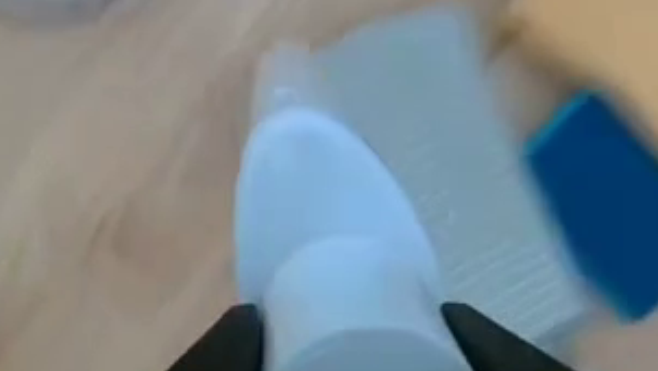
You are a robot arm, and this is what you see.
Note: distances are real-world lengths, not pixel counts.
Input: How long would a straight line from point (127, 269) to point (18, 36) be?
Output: 121 mm
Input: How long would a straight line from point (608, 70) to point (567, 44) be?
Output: 23 mm
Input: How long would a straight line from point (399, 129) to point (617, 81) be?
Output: 105 mm
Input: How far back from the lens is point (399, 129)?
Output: 333 mm
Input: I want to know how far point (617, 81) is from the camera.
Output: 340 mm
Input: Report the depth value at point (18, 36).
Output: 320 mm
